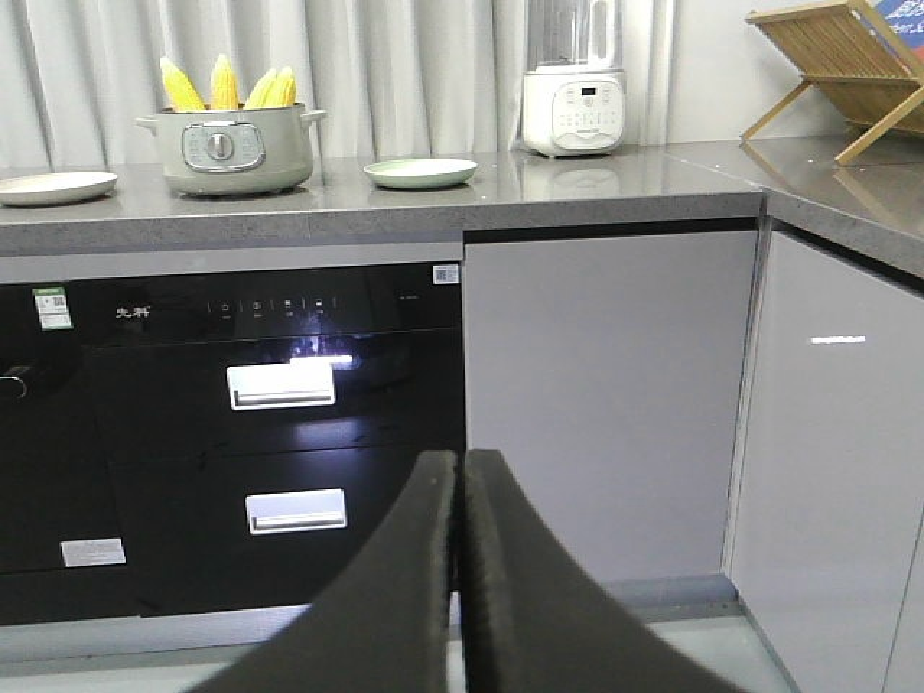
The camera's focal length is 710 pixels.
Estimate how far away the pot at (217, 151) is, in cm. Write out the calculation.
True size ≈ 24.3 cm
Edges: (159, 153), (310, 148)
Apparent size = √((310 − 159)² + (153 − 148)²) = 151 px
Distance = focal length × true size ÷ apparent size = 710 × 24.3 ÷ 151 = 114.3 cm
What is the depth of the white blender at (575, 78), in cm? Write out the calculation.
True size ≈ 19.7 cm
Edges: (524, 78), (624, 78)
Apparent size = 624 − 524 = 100 px
Distance = focal length × true size ÷ apparent size = 710 × 19.7 ÷ 100 = 139.9 cm
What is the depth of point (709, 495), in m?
1.28
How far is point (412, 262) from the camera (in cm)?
107.9
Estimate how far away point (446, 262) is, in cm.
108.1
